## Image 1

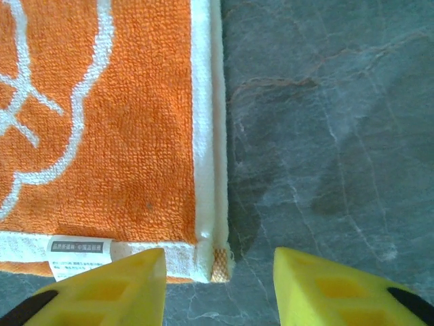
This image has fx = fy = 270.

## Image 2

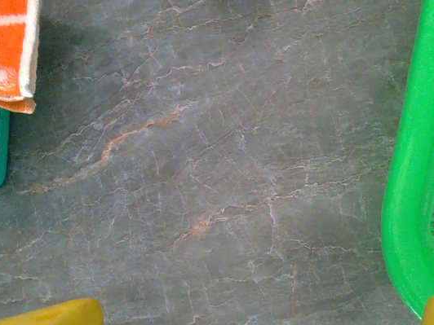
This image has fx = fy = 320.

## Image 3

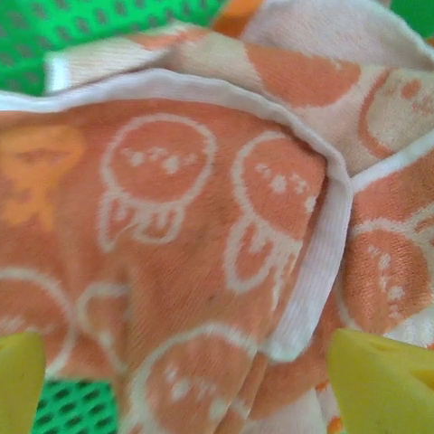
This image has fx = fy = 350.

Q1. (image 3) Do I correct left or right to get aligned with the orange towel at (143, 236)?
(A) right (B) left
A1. (B)

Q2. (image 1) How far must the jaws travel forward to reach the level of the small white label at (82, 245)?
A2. 0.014 meters.

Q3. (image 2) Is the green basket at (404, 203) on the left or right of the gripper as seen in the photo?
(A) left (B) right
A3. (B)

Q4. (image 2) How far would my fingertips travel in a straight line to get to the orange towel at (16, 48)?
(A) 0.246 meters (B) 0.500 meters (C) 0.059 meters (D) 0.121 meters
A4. (A)

